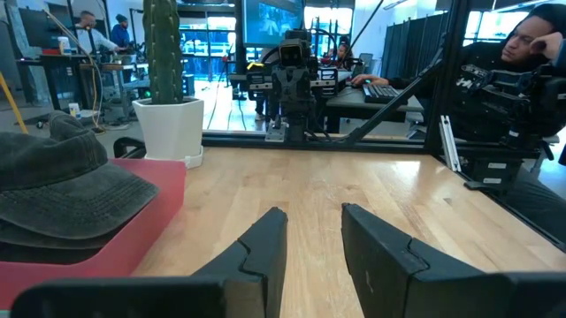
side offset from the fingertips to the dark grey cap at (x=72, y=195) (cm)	23.5 to the left
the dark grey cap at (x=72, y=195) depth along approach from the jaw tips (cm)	17.0
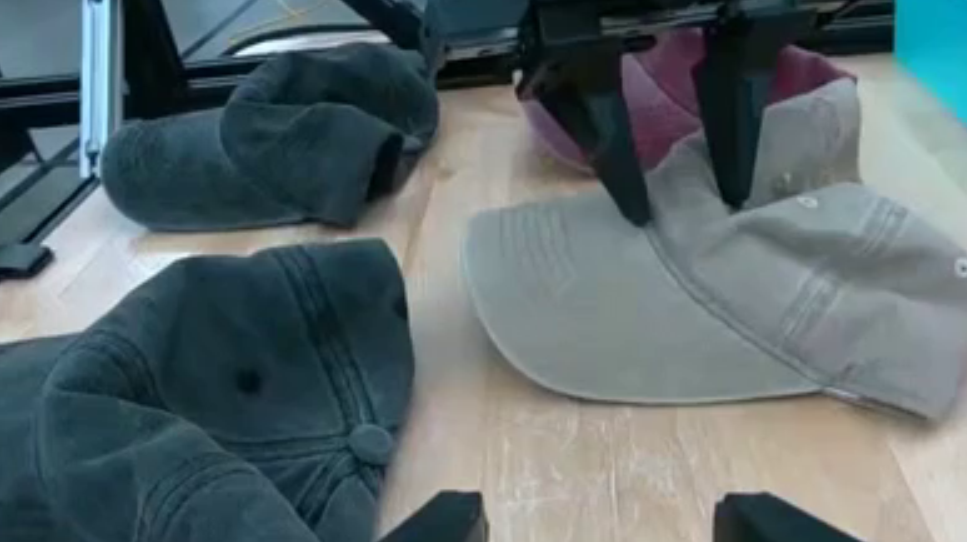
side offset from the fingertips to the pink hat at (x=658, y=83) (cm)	6.4 to the right
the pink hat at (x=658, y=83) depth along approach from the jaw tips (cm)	39.4
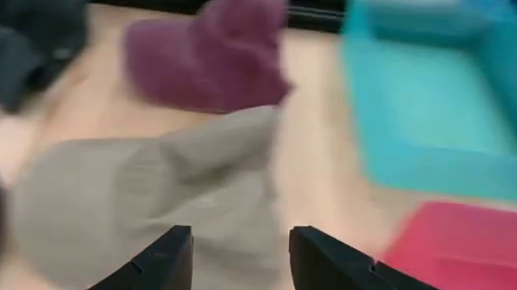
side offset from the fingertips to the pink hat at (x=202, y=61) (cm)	1.9 to the left
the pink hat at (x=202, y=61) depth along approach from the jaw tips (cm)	24.5
